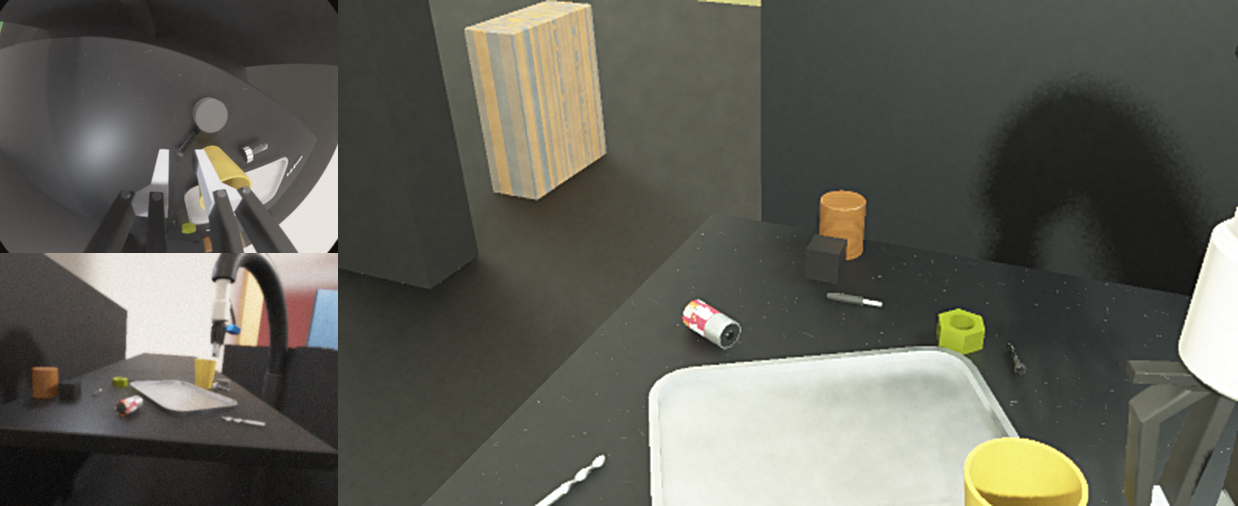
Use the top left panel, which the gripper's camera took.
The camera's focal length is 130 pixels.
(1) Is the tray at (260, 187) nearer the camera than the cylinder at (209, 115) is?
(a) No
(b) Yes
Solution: (a) No
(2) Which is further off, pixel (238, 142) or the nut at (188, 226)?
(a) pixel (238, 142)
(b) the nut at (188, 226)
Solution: (b) the nut at (188, 226)
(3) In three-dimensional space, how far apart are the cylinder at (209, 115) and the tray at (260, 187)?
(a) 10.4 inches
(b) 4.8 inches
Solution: (a) 10.4 inches
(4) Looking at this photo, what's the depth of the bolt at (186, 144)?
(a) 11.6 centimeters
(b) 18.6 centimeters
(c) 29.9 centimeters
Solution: (b) 18.6 centimeters
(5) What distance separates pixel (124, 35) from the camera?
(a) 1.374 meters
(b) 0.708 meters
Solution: (b) 0.708 meters
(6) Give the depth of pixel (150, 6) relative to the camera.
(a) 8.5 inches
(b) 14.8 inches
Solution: (b) 14.8 inches
